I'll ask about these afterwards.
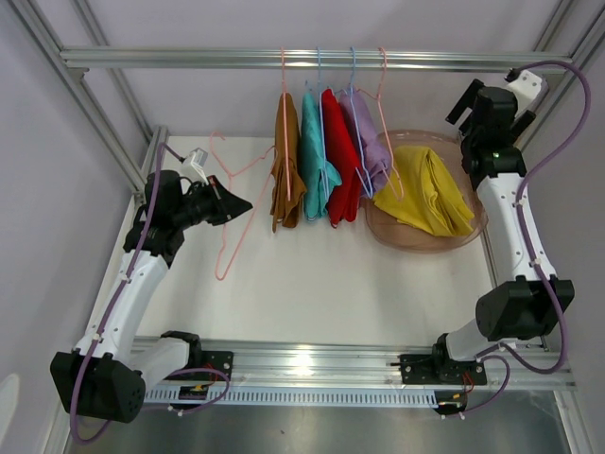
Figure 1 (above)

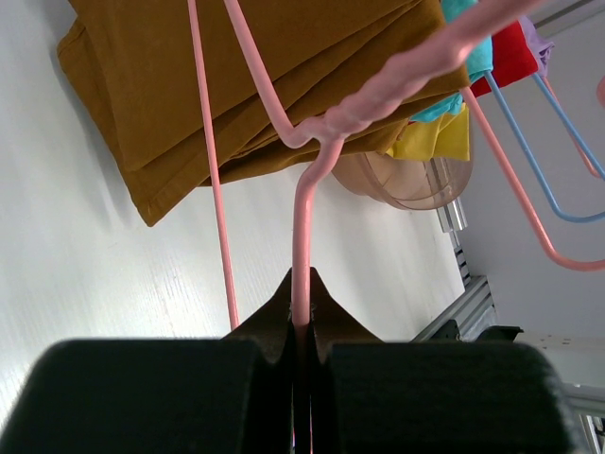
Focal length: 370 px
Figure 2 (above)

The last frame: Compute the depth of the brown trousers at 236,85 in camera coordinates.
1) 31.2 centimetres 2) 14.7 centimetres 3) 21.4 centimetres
3
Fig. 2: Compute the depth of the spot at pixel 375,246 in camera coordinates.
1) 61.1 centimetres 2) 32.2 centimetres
1
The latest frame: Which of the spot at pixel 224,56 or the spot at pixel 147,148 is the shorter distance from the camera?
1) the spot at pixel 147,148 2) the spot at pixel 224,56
2
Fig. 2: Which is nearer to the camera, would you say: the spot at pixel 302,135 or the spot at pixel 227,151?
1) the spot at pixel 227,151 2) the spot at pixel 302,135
2
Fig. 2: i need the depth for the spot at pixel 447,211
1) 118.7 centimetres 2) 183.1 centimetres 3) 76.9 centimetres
3
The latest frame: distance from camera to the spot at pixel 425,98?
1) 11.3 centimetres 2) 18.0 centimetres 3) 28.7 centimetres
2
